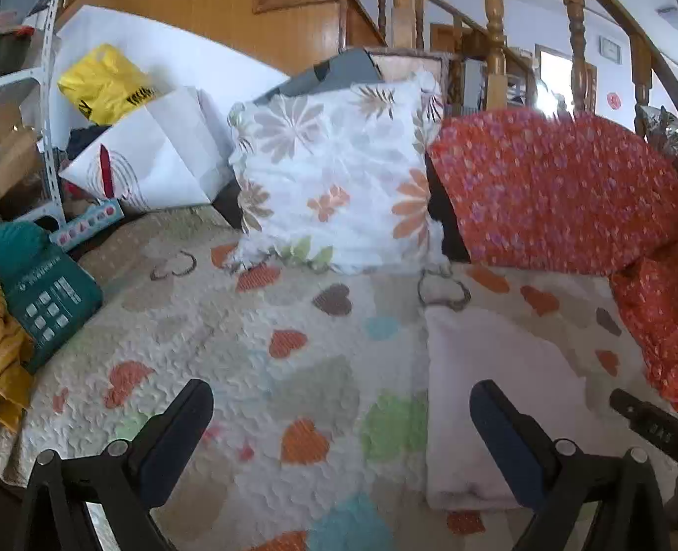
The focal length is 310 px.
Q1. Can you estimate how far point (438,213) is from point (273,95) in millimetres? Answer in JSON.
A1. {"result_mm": 481}

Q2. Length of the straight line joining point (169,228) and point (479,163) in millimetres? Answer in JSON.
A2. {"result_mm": 733}

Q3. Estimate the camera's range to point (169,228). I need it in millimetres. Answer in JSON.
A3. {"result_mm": 685}

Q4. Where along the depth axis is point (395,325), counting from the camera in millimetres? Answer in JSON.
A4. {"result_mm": 449}

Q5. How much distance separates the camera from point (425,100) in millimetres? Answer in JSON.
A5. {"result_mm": 503}

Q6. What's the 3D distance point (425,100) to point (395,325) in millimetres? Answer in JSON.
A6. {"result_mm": 427}

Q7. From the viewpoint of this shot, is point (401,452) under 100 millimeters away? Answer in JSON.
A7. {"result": false}

